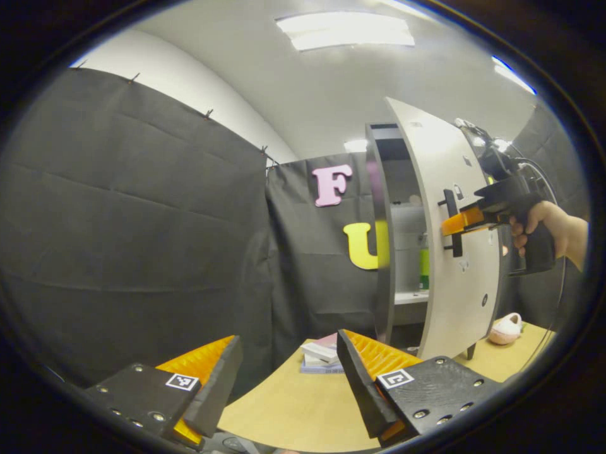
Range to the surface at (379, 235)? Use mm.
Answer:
730 mm, roughly.
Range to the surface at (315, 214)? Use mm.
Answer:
1327 mm, roughly.
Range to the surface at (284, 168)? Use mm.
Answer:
1548 mm, roughly.
